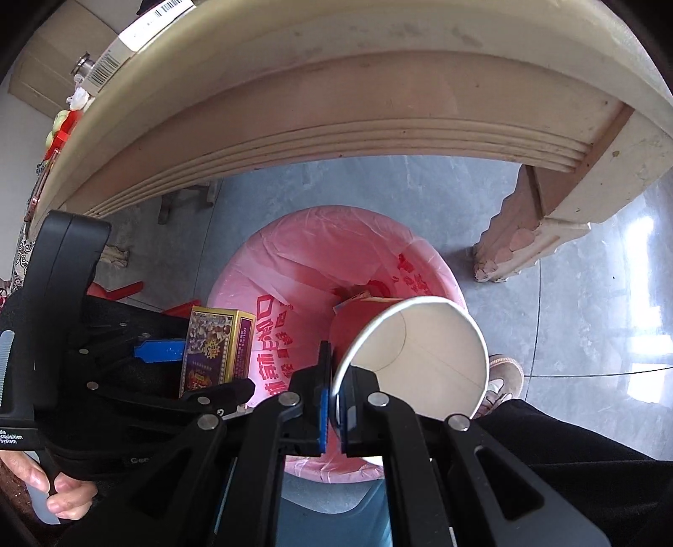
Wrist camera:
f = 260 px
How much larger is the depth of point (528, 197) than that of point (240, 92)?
Approximately 9.7 cm.
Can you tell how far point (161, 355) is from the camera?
Around 16.0 cm.
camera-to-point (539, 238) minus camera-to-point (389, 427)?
12.5 cm, approximately.
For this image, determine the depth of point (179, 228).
I'd say 68.7 cm.
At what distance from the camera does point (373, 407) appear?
The camera is 7.7 cm from point (373, 407).
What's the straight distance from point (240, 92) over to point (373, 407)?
It comes to 13.0 cm.
